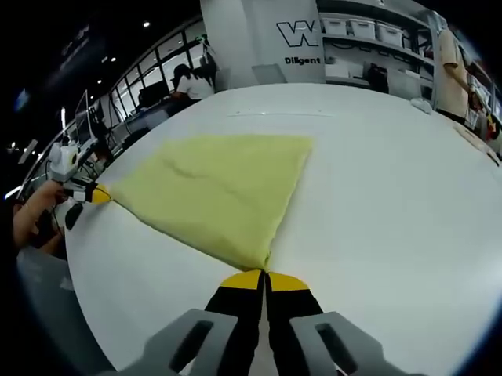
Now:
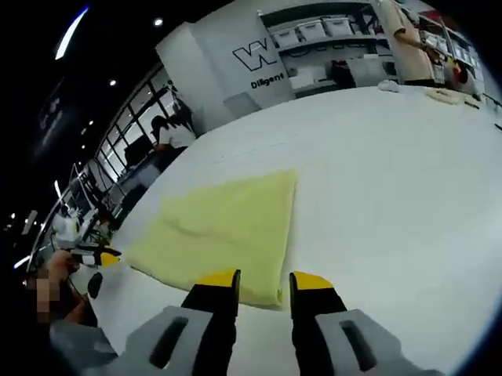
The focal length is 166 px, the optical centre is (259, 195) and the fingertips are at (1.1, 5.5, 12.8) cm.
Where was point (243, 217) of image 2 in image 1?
[247, 168]
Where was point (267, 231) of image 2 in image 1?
[270, 187]
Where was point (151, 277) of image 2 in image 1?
[130, 212]
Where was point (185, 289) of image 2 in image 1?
[159, 229]
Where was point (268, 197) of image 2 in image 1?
[278, 155]
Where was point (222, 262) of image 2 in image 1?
[214, 210]
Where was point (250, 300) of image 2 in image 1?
[232, 258]
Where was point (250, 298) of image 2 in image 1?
[233, 255]
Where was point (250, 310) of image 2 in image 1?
[230, 270]
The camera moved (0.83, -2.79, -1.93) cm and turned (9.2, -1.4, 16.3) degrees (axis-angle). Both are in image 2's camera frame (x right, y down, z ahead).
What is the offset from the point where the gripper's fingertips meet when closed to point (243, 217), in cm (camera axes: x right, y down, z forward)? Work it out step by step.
In image 1: (247, 168)
Lens distortion: small
Without the rotation = (247, 168) rotated by (-9.2, 1.4, -16.3) degrees = (248, 198)
Shift in y = 198 − 217 = -19 px
Pixels from centre = 198 − 195 = 3 px
Depth = (focal length × move down − pixels from centre × move ahead) / shift = (166 × (-2.79) − 3 × (-1.93)) / (-19) = (-463.14 − (-5.79)) / (-19) = -457.35 / (-19) = 24.1 cm
Right of the camera = (x − centre x) × depth / focal length = (243 − 259) × 24.1 / 166 = -2.3 cm
Down from the camera = (y − centre y) × depth / focal length = (217 − 195) × 24.1 / 166 = 3.2 cm
Offset = (right, down, depth) − fingertips = (-2.3, 3.2, 24.1) − (1.1, 5.5, 12.8) = (-3.4, -2.3, 11.3) cm
Would the fingertips close on that exact spot? no
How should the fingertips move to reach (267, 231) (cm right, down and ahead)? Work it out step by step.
In image 1: (270, 187)
Lens distortion: small
Without the rotation = (270, 187) rotated by (-9.2, 1.4, -16.3) degrees = (275, 210)
Shift in y = 210 − 231 = -21 px
Pixels from centre = 210 − 195 = 15 px
Depth = (focal length × move down − pixels from centre × move ahead) / shift = (166 × (-2.79) − 15 × (-1.93)) / (-21) = (-463.14 − (-28.95)) / (-21) = -434.19 / (-21) = 20.7 cm
Right of the camera = (x − centre x) × depth / focal length = (267 − 259) × 20.7 / 166 = 1.0 cm
Down from the camera = (y − centre y) × depth / focal length = (231 − 195) × 20.7 / 166 = 4.5 cm
Offset = (right, down, depth) − fingertips = (1.0, 4.5, 20.7) − (1.1, 5.5, 12.8) = (-0.1, -1.0, 7.9) cm
Would the fingertips close on that exact spot? no
